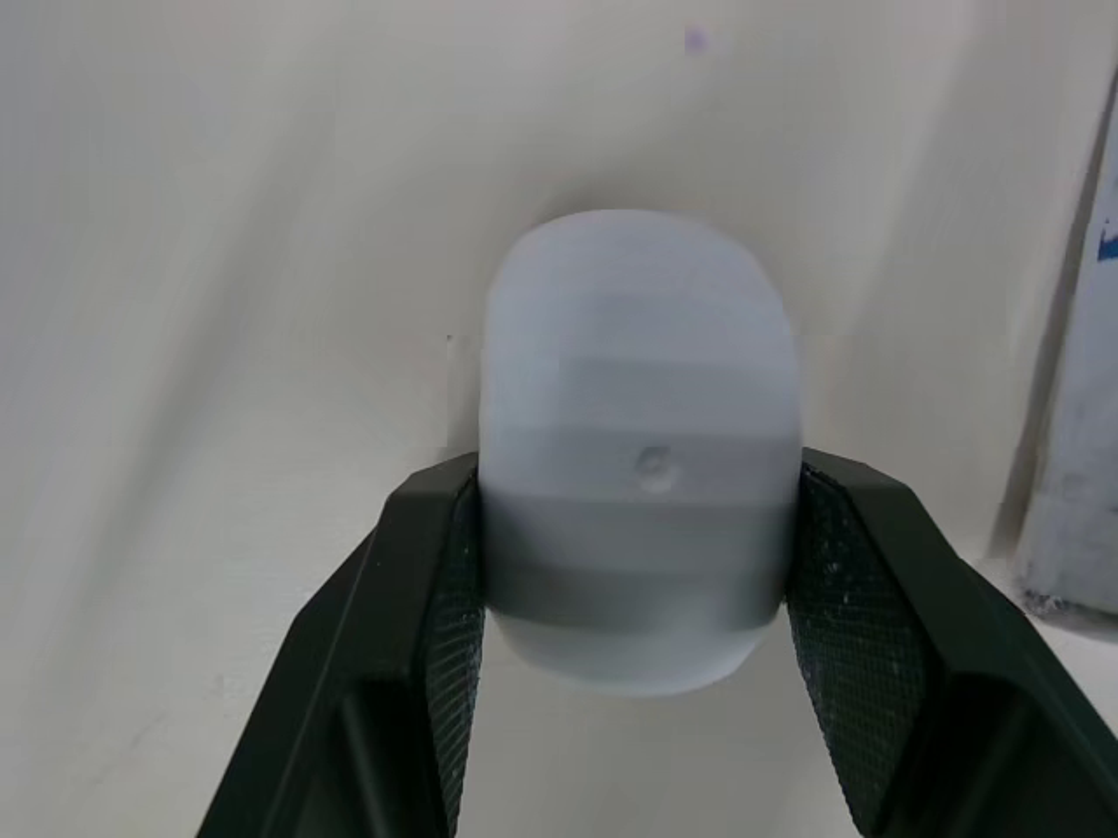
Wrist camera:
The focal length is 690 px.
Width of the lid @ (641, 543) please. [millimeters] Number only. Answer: 39
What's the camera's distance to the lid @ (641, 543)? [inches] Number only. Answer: 3.1
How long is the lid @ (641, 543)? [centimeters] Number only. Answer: 6.0
